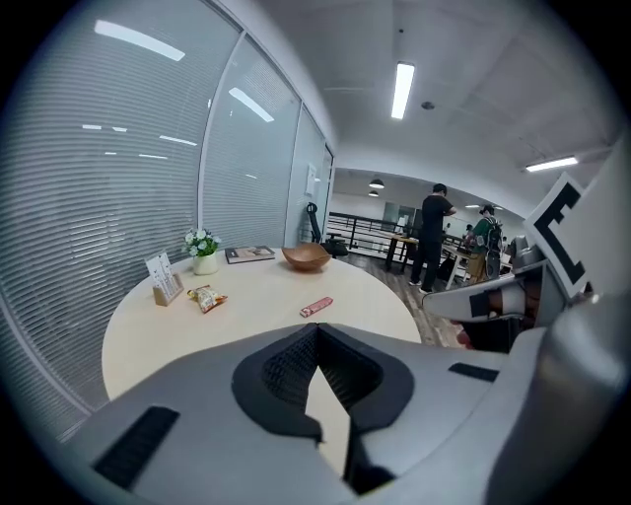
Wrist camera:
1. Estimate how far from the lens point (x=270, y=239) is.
1.55 m
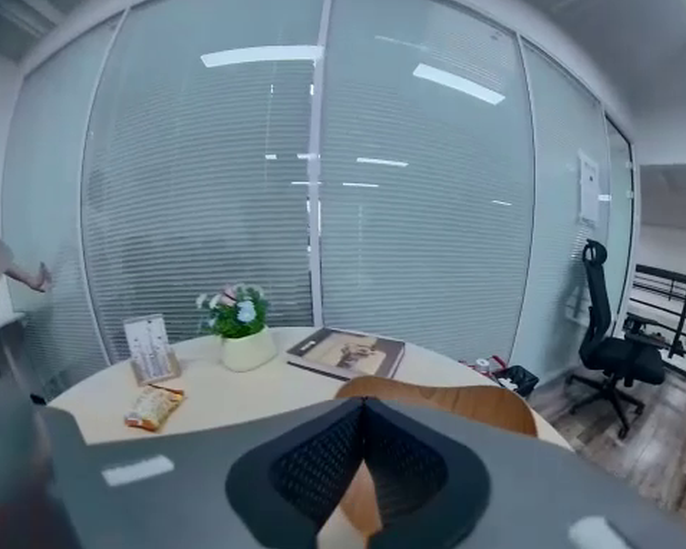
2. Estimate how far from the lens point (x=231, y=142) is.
0.71 m
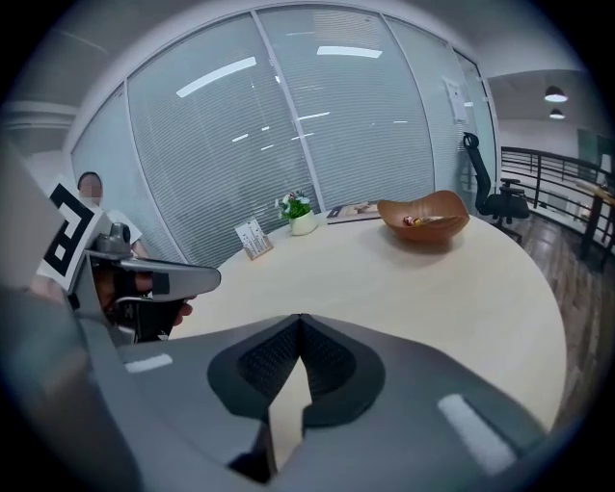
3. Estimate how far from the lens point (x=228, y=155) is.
0.73 m
